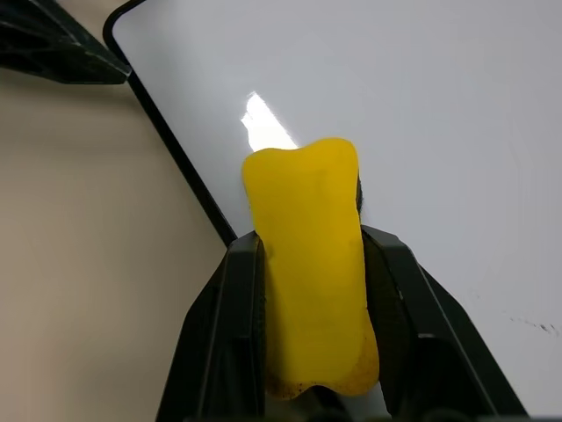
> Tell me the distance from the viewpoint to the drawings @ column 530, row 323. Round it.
9cm.
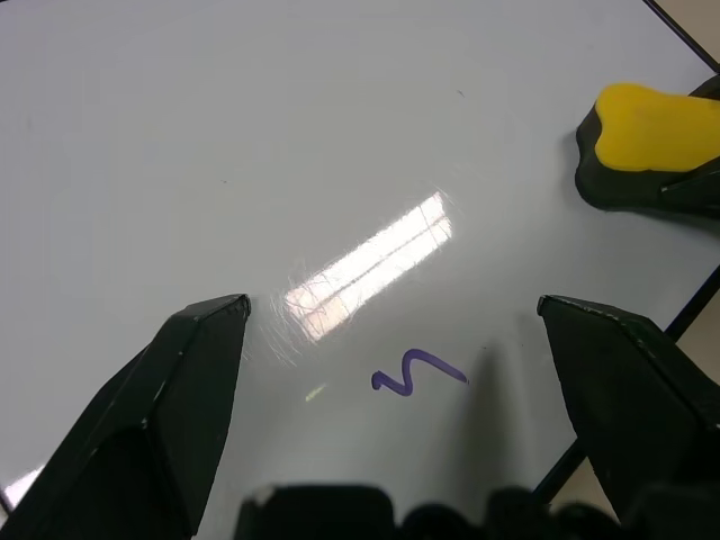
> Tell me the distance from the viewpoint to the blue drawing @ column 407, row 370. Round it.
11cm.
